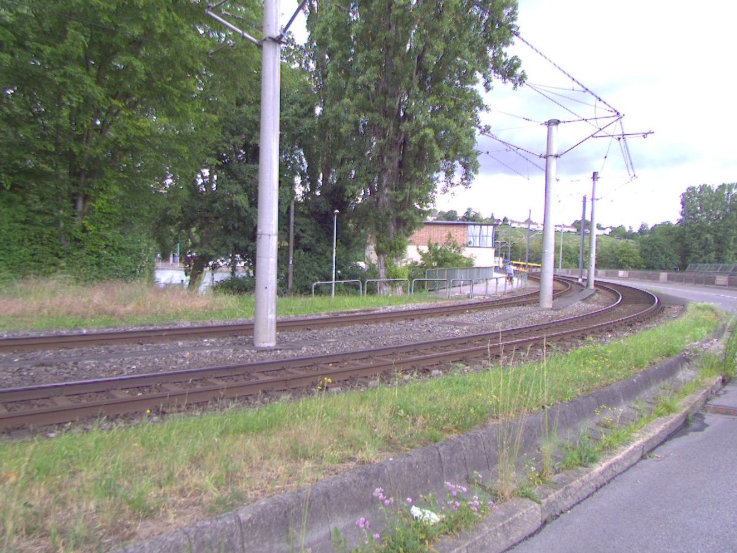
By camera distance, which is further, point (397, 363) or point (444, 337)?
point (444, 337)

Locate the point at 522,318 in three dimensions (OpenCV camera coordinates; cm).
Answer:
(449, 120, 1659)

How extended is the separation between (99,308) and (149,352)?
5.68m

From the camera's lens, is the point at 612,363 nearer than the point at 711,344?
Yes

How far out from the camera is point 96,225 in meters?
16.4

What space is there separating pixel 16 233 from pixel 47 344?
326 inches

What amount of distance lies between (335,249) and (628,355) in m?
20.1

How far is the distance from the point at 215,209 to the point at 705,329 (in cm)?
1855

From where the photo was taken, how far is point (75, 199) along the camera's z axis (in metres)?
16.3

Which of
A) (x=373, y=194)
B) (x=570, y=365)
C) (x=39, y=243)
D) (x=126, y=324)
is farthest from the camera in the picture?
(x=373, y=194)

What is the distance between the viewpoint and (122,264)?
17147 millimetres

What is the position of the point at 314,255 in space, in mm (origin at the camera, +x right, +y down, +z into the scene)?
(-2737, -998, 27835)

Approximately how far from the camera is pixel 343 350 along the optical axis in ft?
33.9

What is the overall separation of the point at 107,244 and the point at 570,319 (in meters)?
14.4

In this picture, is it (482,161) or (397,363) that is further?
(482,161)

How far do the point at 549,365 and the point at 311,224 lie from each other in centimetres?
2191

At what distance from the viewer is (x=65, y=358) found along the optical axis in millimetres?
7535

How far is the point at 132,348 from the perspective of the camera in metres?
8.58

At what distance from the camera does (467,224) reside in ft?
194

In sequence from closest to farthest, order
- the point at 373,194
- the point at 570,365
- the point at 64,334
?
1. the point at 570,365
2. the point at 64,334
3. the point at 373,194

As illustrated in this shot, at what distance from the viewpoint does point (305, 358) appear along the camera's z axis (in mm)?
8800

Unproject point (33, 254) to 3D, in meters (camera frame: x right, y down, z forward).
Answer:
(-9.86, -0.64, 15.60)

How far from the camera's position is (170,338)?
32.4 feet
